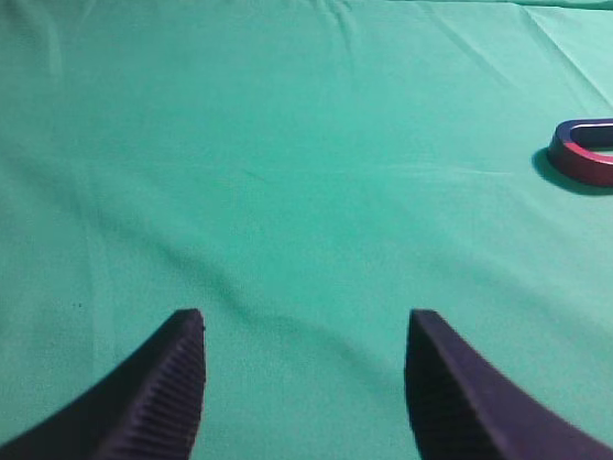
- I'd like to know which is nearer the camera: the spot at pixel column 120, row 12 or the all-red magnet at column 603, row 156. Use a full sentence.
- Depth-wise, of the spot at pixel column 120, row 12 and the all-red magnet at column 603, row 156, the nearer is the all-red magnet at column 603, row 156.
- How far from the camera would you say the spot at pixel column 263, row 201 is? Answer in cm. No need to be exact. Use a full sentence.
- Measured from the camera, the spot at pixel column 263, row 201 is 31 centimeters away.
- what depth is the spot at pixel column 183, row 150 at
Answer in cm. No need to be exact. Use a full sentence.
- By my estimate, the spot at pixel column 183, row 150 is 35 centimeters from the camera.
- What's the camera's distance to the spot at pixel column 70, row 2? Answer in cm. No need to be exact. Use a full sentence.
- By my estimate, the spot at pixel column 70, row 2 is 52 centimeters from the camera.
- the spot at pixel column 39, row 389 vs the spot at pixel column 380, row 85, which is further away
Use a full sentence.
- In terms of distance to the camera, between the spot at pixel column 39, row 389 and the spot at pixel column 380, row 85 the larger belongs to the spot at pixel column 380, row 85.
